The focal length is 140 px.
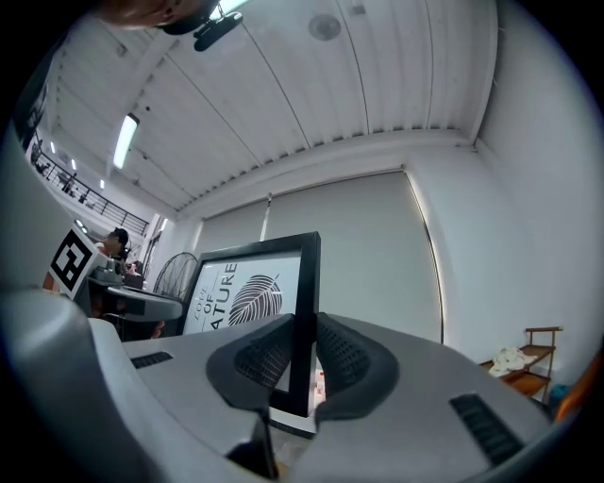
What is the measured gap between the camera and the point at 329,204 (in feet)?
5.756

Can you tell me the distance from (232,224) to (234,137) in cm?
142.8

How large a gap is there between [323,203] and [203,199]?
103.47 inches

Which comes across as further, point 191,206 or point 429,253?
point 191,206

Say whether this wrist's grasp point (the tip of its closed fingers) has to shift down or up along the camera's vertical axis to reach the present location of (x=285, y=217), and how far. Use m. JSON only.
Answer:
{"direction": "up", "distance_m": 0.366}

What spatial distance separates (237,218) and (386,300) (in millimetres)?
2484

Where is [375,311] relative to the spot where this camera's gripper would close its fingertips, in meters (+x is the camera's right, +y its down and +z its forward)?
(0.640, 0.576, 0.994)

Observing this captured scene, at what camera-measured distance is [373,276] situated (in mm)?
1231

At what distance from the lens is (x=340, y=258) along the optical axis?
4.689ft

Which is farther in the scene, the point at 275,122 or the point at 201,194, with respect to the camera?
the point at 201,194

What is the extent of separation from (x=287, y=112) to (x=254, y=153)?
2.635 feet

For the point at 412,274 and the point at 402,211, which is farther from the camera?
the point at 402,211

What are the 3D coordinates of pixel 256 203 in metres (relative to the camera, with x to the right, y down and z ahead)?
(-0.801, -0.635, 2.356)

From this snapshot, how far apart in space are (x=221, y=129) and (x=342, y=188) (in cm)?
187.3

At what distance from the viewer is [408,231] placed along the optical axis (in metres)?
1.256

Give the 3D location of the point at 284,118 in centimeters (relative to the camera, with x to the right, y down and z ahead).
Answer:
(-22.8, -152.1, 146.1)

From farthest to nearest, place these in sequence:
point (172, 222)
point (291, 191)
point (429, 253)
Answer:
1. point (172, 222)
2. point (291, 191)
3. point (429, 253)

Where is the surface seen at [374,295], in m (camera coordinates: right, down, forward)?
(0.640, 0.500, 1.160)

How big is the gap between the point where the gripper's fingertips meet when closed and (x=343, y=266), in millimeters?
1355

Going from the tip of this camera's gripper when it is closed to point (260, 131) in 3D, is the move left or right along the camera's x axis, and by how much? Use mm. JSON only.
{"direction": "left", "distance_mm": 570}

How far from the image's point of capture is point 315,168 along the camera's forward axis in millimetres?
1846

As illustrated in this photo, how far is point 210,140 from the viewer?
5.441 ft

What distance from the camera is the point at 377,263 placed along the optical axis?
126.4cm

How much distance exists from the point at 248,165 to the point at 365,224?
6.615 ft

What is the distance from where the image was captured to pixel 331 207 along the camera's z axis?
1726 mm

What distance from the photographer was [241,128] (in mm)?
1559

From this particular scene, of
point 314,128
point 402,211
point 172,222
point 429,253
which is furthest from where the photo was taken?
point 172,222
